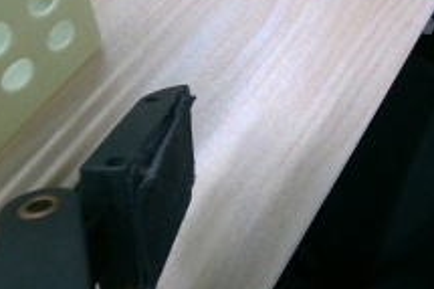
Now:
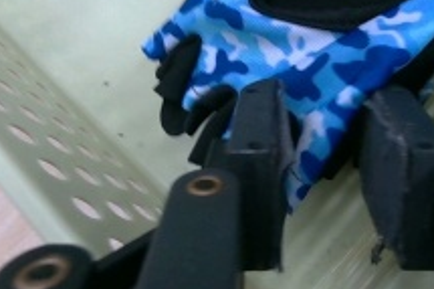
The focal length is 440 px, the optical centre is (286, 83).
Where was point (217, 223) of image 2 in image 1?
on the gripper
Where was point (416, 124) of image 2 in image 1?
on the gripper
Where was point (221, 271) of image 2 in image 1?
on the gripper
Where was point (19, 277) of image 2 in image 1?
on the gripper
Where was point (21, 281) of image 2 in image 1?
on the gripper
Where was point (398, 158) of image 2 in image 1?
on the gripper
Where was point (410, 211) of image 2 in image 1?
on the gripper
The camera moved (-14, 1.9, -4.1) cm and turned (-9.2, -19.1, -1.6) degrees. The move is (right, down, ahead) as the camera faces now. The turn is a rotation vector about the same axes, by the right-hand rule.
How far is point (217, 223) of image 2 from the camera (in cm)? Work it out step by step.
Same point in image 1: it moves with the camera, so can't triangulate
Depth ≈ 6.3 cm
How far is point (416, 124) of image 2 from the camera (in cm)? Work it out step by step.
Same point in image 1: it moves with the camera, so can't triangulate
Depth ≈ 8.1 cm
